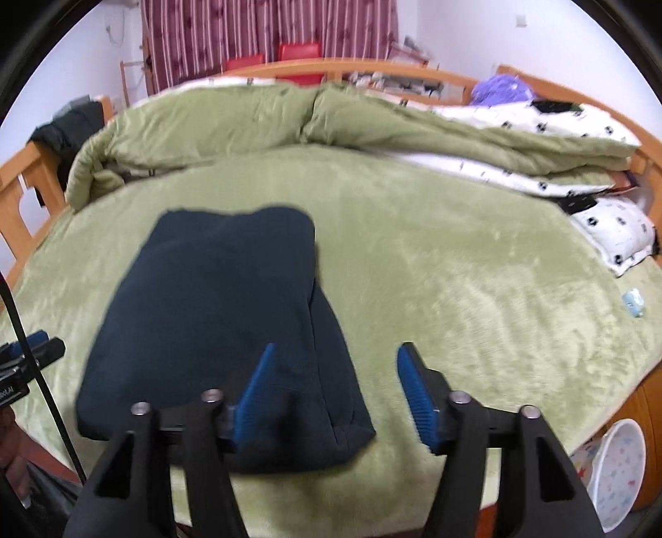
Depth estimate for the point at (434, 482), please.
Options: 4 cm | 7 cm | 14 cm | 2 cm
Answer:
14 cm
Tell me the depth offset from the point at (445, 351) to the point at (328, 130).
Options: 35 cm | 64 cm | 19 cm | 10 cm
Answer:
35 cm
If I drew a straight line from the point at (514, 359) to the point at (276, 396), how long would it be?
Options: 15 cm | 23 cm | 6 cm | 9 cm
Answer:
23 cm
